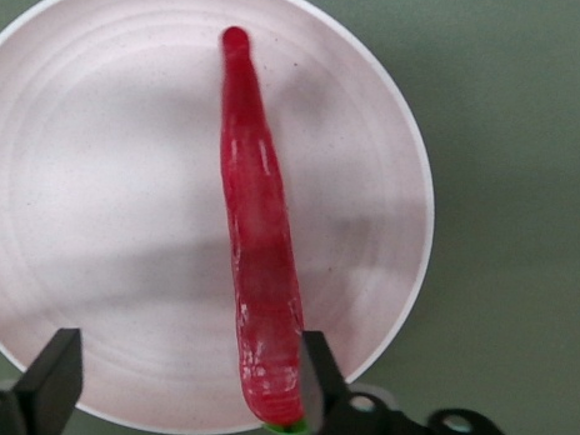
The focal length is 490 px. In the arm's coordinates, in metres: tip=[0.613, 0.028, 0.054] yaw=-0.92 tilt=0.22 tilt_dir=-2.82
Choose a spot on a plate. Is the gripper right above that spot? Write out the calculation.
Plate: at (83, 211)
Spot straight below the gripper: (207, 268)
Offset right in the picture ≈ -0.055 m
Offset up in the picture ≈ 0.027 m
Picture right, in the arm's axes = (cos(yaw), sin(yaw)) = (cos(-0.92), sin(-0.92)) = (0.606, -0.796)
Picture up, in the arm's axes = (-sin(yaw), cos(yaw)) = (0.796, 0.606)
Move = offset right × picture right + offset up × picture up = -0.055 × (0.606, -0.796) + 0.027 × (0.796, 0.606) = (-0.012, 0.060) m
New position = tip + move = (0.613, 0.028) + (-0.012, 0.060) = (0.601, 0.088) m
Distance to move = √((-0.012)² + 0.060²) = 0.061 m
Lined up (within 0.02 m)? 0.061 ≥ 0.02, so no
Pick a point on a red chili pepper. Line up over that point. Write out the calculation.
Red chili pepper: at (263, 264)
Spot straight below the gripper: (207, 268)
Offset right in the picture ≈ 0.024 m
Offset up in the picture ≈ 0.015 m
Picture right, in the arm's axes = (cos(yaw), sin(yaw)) = (cos(-0.92), sin(-0.92)) = (0.606, -0.796)
Picture up, in the arm's axes = (-sin(yaw), cos(yaw)) = (0.796, 0.606)
Move = offset right × picture right + offset up × picture up = 0.024 × (0.606, -0.796) + 0.015 × (0.796, 0.606) = (0.026, -0.010) m
New position = tip + move = (0.613, 0.028) + (0.026, -0.010) = (0.639, 0.018) m
Distance to move = √(0.026² + (-0.010)²) = 0.028 m
Lined up to begin with (within 0.02 m)? 0.028 ≥ 0.02, so no
